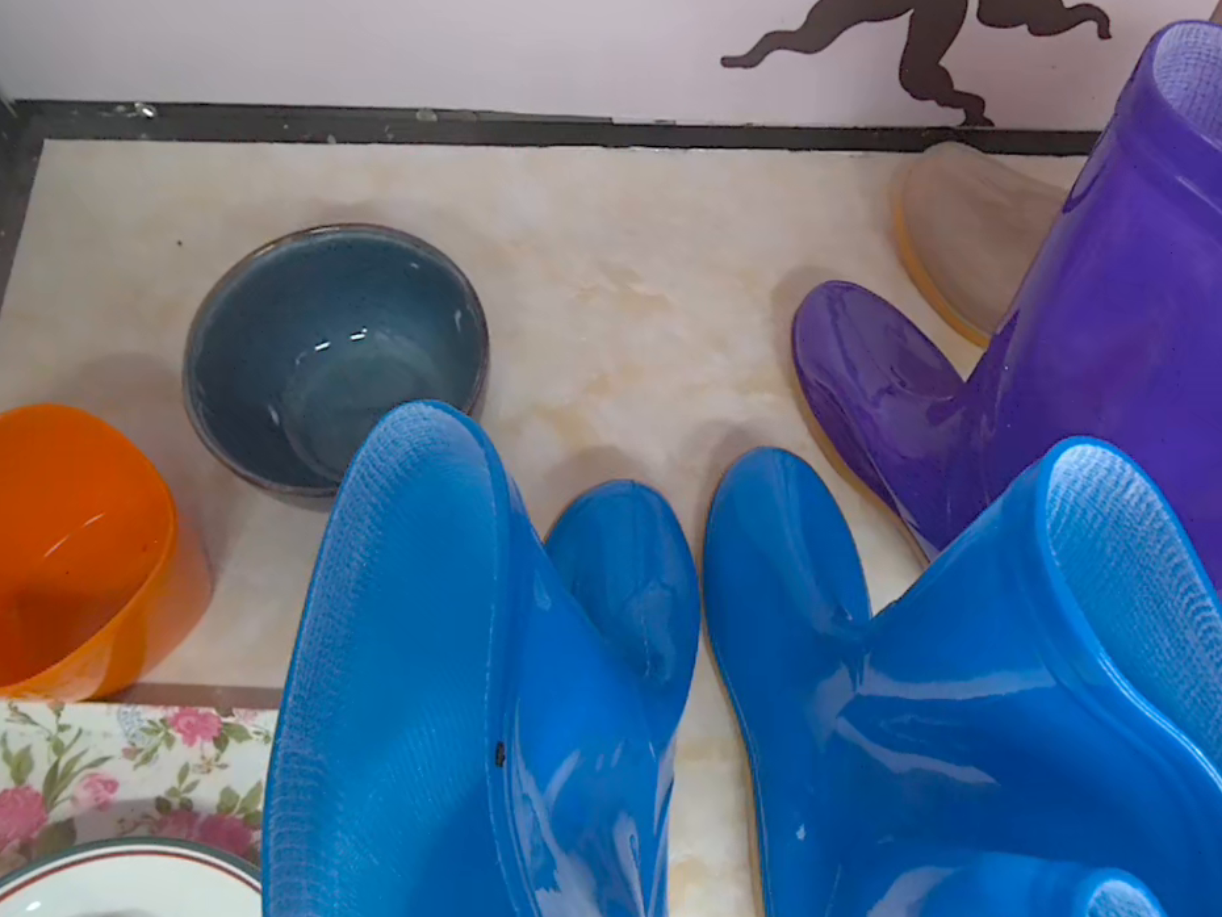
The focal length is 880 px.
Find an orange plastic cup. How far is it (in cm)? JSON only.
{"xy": [30, 551], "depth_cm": 42.6}
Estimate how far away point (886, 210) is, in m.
0.564
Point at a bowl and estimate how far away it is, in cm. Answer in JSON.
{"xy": [346, 326], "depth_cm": 46.8}
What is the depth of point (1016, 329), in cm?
33.2
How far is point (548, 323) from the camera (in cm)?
51.2
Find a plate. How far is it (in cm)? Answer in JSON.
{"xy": [162, 901], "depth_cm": 37.7}
